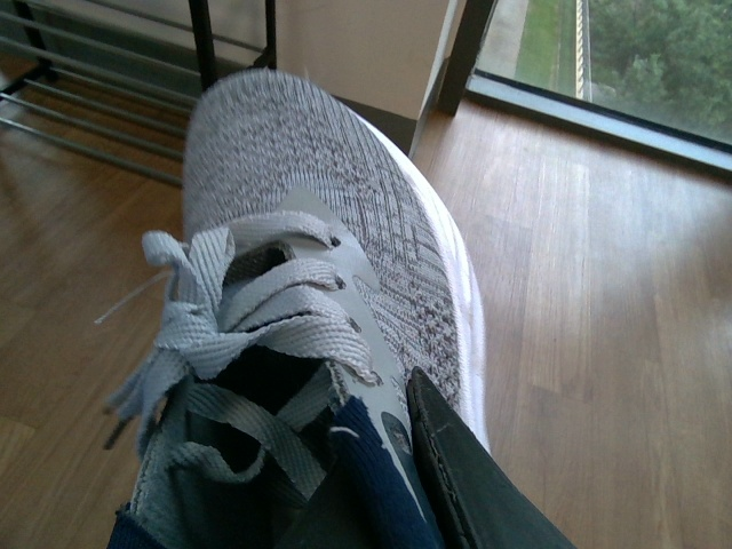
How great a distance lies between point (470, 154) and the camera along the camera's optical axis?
984 mm

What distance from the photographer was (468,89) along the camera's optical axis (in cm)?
112.7

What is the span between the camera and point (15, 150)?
31.76 inches

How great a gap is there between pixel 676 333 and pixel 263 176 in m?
0.835

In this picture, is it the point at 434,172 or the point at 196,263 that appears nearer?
the point at 196,263

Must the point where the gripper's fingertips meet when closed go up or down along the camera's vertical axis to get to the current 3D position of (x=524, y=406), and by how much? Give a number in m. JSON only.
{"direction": "down", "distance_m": 0.154}

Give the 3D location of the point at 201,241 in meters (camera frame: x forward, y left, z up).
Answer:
(0.094, 0.034, 0.008)

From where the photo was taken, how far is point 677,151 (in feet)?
3.538

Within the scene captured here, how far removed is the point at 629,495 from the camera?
1.899 feet

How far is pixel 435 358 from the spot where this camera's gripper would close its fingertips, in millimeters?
23

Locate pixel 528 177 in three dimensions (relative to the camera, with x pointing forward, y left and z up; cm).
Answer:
(96.1, -34.4, 21.6)

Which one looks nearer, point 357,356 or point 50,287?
point 357,356

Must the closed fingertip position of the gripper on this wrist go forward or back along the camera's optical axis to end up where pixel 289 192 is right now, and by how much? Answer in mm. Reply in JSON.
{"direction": "forward", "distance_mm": 43}

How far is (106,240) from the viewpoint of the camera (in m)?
0.710

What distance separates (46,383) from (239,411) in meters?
0.602

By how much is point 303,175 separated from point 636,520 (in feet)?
2.091

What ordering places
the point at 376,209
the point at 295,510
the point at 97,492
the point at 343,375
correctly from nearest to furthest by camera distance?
1. the point at 343,375
2. the point at 295,510
3. the point at 376,209
4. the point at 97,492

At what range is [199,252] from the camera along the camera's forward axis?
0.093m

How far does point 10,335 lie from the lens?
0.594 metres

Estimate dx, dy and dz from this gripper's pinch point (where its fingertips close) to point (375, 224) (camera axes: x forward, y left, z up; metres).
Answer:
(0.038, 0.005, 0.039)

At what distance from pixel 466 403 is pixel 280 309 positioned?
0.190ft

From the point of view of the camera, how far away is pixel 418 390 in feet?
0.270

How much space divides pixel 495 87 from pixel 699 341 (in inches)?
29.40

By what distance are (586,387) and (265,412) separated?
2.228 ft

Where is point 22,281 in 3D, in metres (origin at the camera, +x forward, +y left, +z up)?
(0.645, 0.492, -0.003)

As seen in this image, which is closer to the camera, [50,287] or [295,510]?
[295,510]

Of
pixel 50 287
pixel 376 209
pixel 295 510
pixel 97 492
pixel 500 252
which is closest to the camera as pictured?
pixel 295 510
